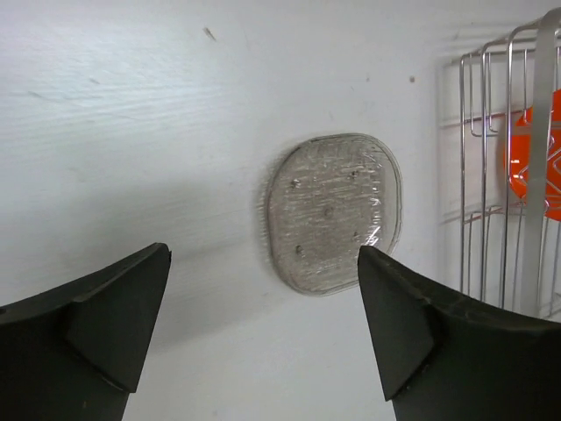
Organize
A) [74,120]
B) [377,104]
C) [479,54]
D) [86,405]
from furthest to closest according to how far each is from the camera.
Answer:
[479,54], [377,104], [74,120], [86,405]

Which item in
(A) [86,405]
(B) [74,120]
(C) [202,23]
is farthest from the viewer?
(C) [202,23]

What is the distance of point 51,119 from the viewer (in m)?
0.224

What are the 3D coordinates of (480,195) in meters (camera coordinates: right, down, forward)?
(0.254, -0.023, 0.419)

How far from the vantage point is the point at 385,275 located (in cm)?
11.1

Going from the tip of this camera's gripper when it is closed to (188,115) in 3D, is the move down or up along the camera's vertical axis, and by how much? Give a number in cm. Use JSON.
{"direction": "up", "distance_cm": 9.1}

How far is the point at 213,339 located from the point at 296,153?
0.180 m

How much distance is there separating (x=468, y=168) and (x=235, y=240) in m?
0.292

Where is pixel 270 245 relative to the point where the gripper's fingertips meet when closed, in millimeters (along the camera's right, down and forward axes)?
(2, 11, 161)

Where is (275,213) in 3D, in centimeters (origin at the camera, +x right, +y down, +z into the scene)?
(0.2, 0.0, 30.5)

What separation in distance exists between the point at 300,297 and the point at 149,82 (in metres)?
0.229

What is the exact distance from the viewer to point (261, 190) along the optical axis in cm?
29.7

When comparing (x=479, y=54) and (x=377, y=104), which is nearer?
(x=377, y=104)

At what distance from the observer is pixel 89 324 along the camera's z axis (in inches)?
3.49

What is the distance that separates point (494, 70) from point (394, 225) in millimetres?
215

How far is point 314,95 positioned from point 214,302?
0.657ft

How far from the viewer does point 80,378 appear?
0.084m

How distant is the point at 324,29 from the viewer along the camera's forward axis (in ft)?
0.958

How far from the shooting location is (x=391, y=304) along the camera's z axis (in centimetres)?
10.6

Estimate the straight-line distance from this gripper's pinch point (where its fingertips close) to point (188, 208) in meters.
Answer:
0.141

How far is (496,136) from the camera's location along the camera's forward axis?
0.409 meters

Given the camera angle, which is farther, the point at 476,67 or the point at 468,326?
the point at 476,67

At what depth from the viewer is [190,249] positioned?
0.281m

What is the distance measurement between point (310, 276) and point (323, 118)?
0.148 metres

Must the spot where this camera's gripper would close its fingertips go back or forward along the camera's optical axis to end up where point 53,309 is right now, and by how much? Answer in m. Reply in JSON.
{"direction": "back", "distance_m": 0.071}

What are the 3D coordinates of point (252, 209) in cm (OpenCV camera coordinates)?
(-1.8, -0.4, 29.7)
